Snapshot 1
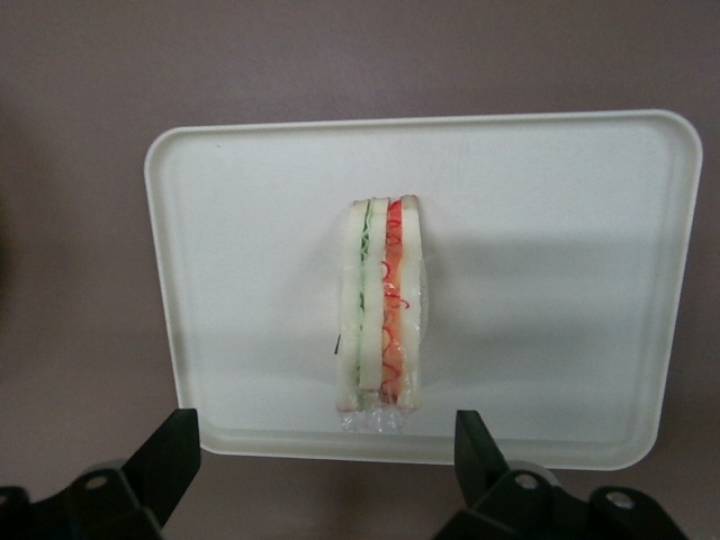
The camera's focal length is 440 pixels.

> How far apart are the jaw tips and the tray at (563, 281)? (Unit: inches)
About 8.8 inches
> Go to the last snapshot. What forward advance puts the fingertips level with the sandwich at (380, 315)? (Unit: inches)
About 3.9 inches
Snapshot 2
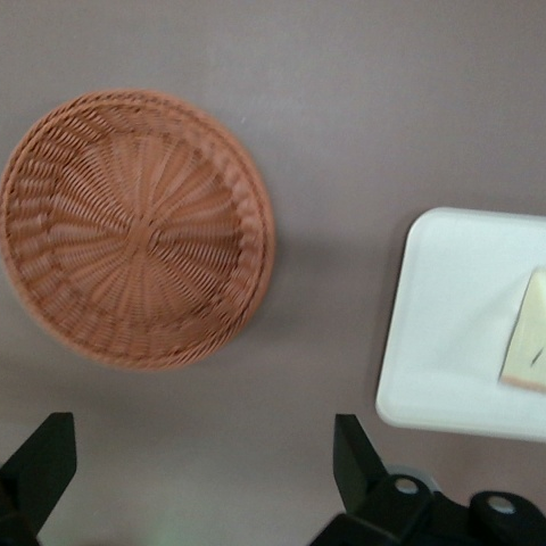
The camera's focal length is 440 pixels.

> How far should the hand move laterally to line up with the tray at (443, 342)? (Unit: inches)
10.0 inches right
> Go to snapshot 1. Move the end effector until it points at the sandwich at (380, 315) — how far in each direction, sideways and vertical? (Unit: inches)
0.9 inches right and 0.5 inches up
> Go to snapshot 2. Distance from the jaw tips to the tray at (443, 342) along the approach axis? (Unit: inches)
About 13.6 inches
